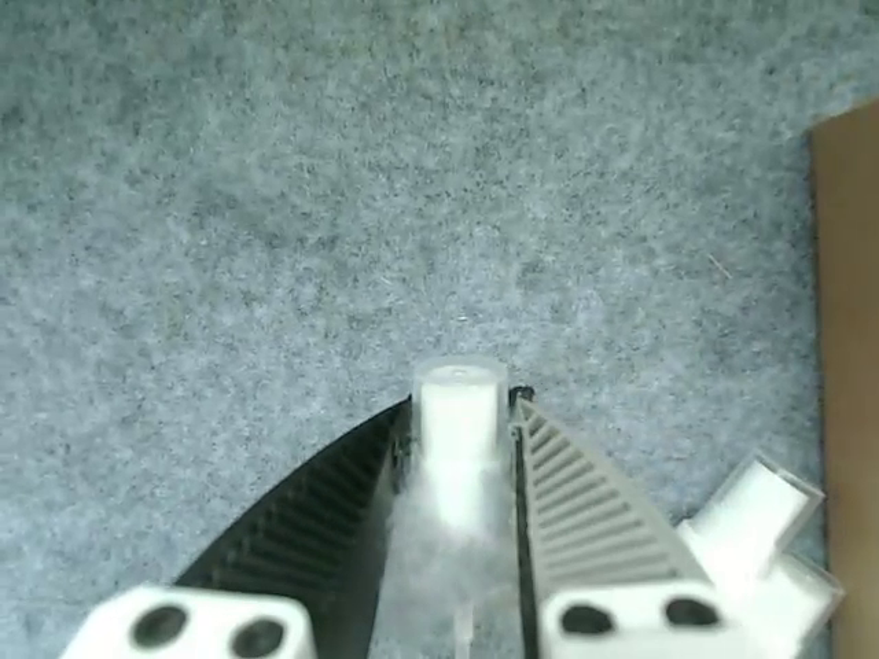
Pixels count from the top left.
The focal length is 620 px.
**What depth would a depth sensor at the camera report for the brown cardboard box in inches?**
4.9

